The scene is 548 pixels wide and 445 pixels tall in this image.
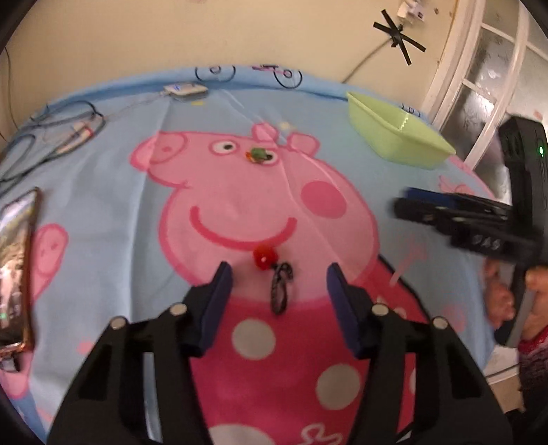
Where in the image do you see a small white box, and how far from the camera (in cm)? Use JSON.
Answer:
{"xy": [186, 90], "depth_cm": 30.4}

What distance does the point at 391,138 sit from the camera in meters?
0.235

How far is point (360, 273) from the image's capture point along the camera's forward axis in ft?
0.460

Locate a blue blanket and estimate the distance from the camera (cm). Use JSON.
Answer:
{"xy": [110, 192], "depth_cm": 14.5}

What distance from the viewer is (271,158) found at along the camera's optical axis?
8.32 inches

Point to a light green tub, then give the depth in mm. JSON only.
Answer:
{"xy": [398, 136], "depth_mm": 224}

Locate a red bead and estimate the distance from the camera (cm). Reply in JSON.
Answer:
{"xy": [264, 258], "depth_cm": 12.7}

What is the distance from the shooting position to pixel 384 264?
0.489 ft

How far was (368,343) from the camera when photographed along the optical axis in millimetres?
63

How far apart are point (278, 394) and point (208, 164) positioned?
18.6 centimetres

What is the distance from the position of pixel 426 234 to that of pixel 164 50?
52.5 cm

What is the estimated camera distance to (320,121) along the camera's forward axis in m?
0.311

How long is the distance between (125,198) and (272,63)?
0.419m

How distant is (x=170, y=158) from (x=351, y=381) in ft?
0.752

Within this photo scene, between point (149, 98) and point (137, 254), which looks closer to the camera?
point (137, 254)

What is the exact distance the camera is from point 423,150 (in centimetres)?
24.1

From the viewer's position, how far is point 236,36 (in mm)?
310

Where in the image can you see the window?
[485,83]

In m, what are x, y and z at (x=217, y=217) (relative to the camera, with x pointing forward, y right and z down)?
(0.151, -0.041, -0.004)

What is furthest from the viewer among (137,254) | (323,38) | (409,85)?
(409,85)

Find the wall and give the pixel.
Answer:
(170, 31)

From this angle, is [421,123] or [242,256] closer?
[242,256]

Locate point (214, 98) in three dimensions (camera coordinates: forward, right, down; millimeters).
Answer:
(310, -100, -208)
